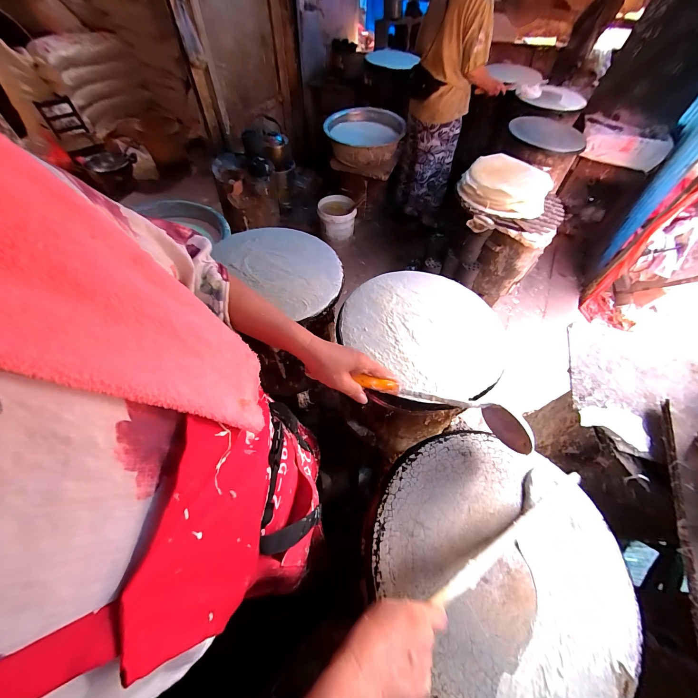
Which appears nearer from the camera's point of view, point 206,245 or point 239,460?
point 239,460

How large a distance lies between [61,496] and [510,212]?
65.75 inches

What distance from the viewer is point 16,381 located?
0.450 ft

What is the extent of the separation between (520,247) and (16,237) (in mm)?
1780

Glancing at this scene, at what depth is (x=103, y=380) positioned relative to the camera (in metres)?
0.16

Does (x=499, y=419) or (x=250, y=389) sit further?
(x=499, y=419)

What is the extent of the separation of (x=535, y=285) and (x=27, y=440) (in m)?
2.53

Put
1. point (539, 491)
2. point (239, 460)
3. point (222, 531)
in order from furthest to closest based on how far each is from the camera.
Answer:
1. point (539, 491)
2. point (239, 460)
3. point (222, 531)

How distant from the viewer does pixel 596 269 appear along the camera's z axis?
2.13 m

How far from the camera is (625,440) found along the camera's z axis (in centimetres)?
56.0

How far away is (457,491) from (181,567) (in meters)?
0.41

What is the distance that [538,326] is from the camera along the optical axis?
6.445 ft

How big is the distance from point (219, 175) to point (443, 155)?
4.923 feet

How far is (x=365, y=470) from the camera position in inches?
49.73

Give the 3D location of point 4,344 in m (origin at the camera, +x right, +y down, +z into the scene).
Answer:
(-0.152, -0.002, 0.129)

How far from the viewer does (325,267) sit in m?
0.78

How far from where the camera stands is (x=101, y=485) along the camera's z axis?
0.16m

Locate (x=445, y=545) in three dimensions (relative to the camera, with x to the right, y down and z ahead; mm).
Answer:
(144, 292, 437)

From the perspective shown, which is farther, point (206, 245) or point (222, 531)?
point (206, 245)

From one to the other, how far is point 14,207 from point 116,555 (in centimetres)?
18.8

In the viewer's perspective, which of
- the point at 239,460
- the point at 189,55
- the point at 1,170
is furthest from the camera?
the point at 189,55

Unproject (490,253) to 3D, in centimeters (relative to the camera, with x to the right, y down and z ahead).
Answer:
(76.3, -51.5, 158.8)

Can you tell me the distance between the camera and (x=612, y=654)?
386 millimetres
